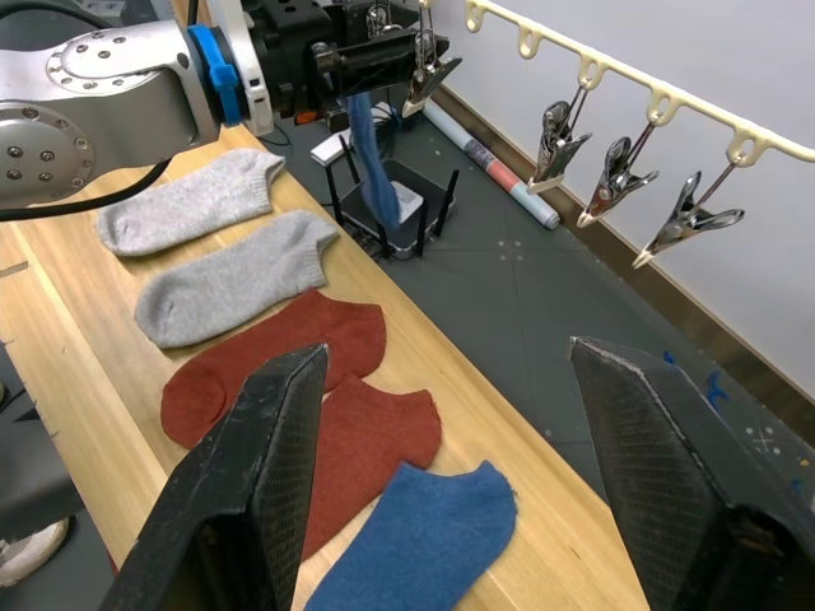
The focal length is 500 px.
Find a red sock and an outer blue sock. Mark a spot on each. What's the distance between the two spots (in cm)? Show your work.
Red sock: at (205, 387), depth ≈ 39.1 cm
Outer blue sock: at (437, 528), depth ≈ 36.0 cm
Gap across the image ≈ 20.6 cm
Depth gap = 39.1 − 36.0 = 3.1 cm
Distance = √(gap across the image² + depth gap²) = √(20.6² + 3.1²) = 20.8 cm
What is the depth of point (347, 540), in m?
0.357
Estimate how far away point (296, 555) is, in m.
0.078
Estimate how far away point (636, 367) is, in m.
0.082
